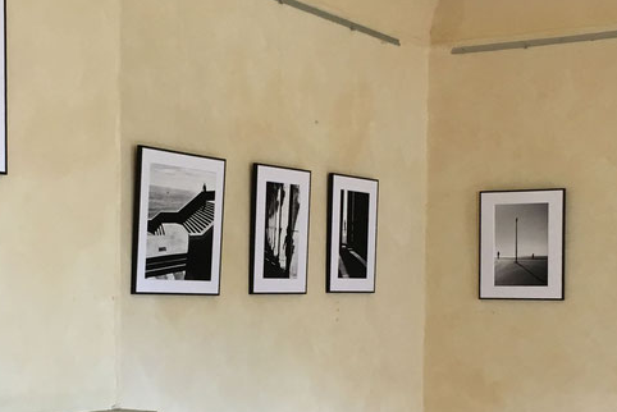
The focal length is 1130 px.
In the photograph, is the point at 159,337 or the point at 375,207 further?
the point at 375,207

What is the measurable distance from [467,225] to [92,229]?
124 inches

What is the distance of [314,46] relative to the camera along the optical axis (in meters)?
5.73

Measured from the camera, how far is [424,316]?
664cm

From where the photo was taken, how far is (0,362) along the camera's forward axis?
3.49 m

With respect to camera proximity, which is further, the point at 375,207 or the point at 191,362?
the point at 375,207

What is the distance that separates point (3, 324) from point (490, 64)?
12.5 feet

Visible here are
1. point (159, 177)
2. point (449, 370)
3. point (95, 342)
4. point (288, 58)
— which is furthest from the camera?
point (449, 370)

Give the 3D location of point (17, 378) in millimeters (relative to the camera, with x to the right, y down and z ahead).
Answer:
(-930, 552, 3541)

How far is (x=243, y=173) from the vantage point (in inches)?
204

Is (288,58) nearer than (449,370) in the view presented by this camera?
Yes

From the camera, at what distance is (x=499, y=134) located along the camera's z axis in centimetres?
650

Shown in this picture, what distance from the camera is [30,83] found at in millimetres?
3669

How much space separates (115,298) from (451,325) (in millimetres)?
3027

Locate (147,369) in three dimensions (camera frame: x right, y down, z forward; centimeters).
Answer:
(-65, 66, 455)

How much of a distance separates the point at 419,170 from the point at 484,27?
2.92 ft

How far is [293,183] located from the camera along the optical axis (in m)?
5.49

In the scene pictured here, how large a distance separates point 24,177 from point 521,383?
3.62 metres

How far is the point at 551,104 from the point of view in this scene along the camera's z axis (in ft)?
20.9

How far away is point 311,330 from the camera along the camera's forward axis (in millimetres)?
5644

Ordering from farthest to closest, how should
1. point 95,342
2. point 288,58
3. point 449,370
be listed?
point 449,370 > point 288,58 > point 95,342

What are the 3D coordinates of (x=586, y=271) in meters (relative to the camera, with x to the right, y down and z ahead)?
(1.49, 0.35, 6.25)

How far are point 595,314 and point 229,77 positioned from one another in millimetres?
2470
